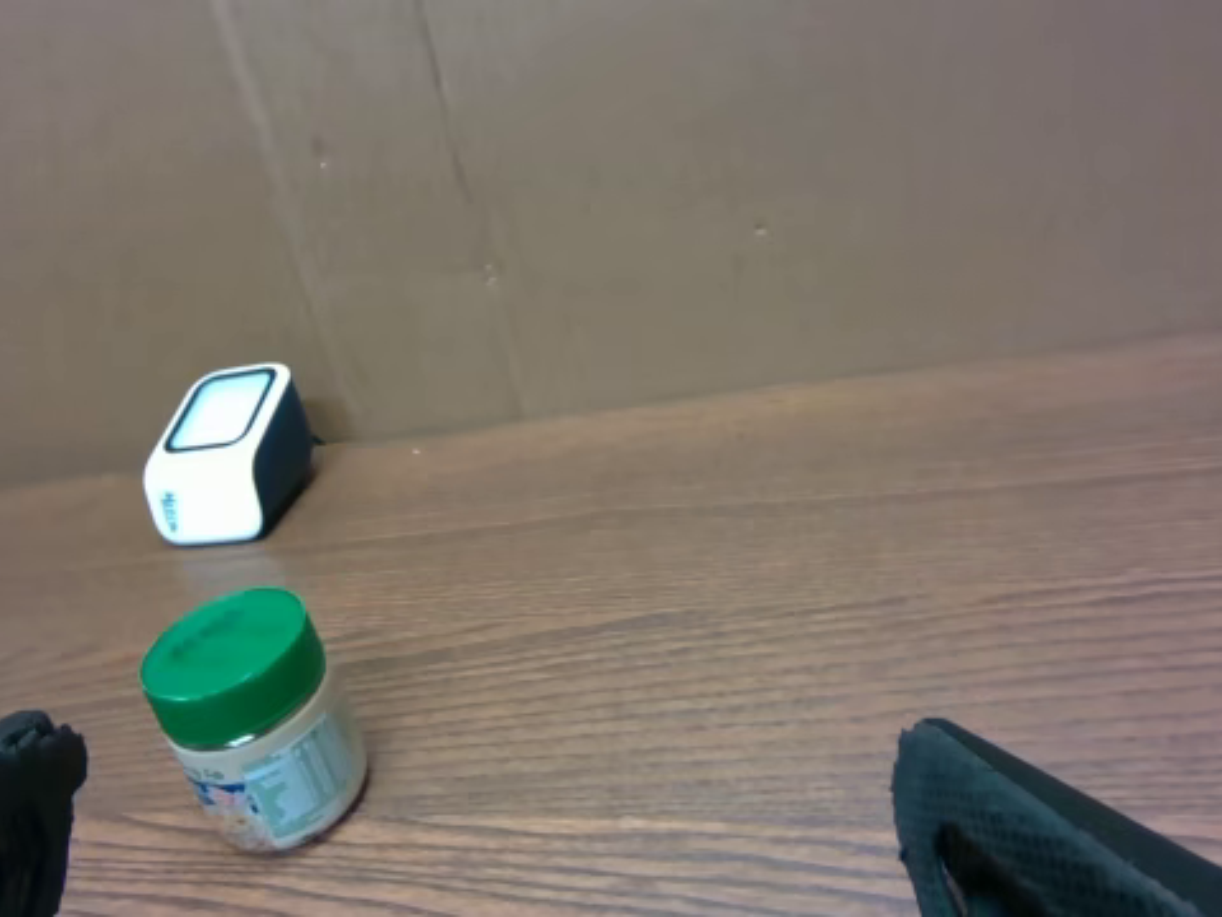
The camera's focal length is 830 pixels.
### The jar — real length? Use cm. Return JSON.
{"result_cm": 10.0}

### gripper aperture needed for the jar? Use cm. Return JSON.
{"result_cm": 6.3}

